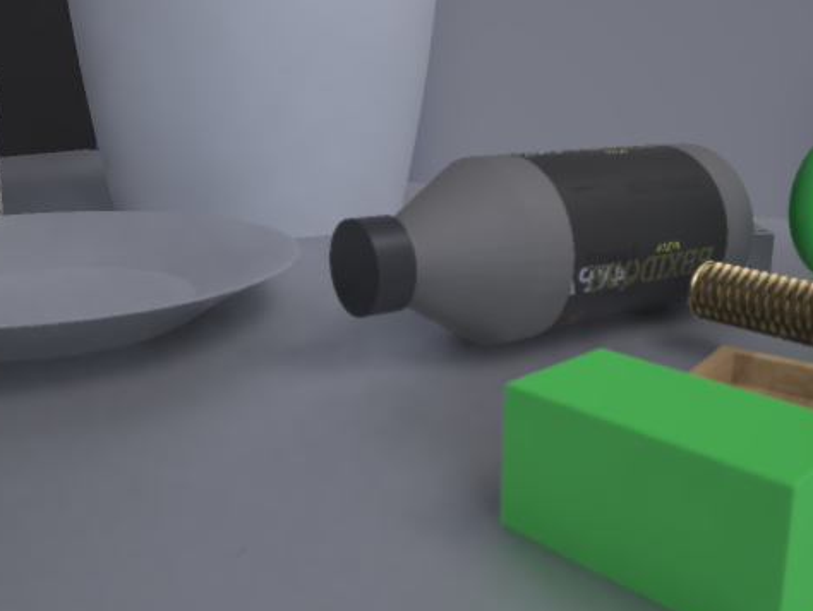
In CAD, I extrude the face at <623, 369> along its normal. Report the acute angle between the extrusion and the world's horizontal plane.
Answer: 90 deg.
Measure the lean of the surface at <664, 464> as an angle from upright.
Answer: 0 deg.
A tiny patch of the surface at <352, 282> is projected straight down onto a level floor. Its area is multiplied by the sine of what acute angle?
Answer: 0 deg.
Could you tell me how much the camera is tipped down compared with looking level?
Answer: 16 deg.
